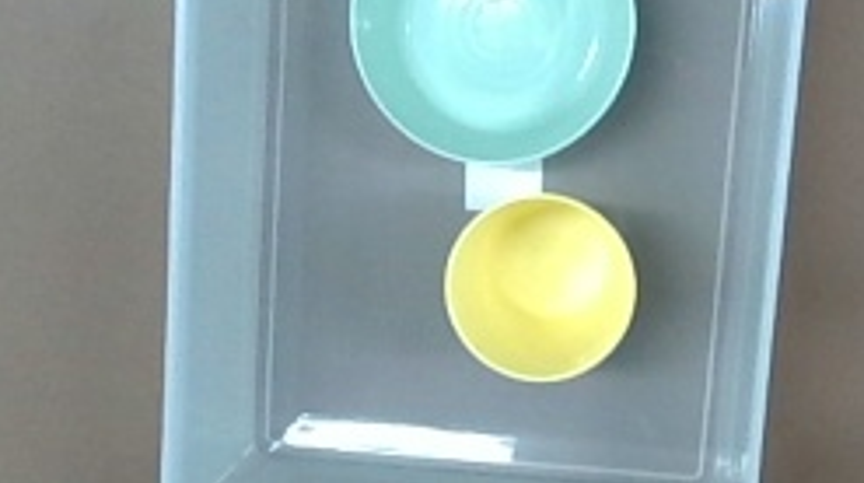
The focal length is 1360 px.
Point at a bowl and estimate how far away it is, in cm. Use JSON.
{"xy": [491, 19], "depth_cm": 61.7}
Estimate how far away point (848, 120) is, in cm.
62.4
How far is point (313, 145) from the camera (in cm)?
63.1
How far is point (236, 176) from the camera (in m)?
0.59
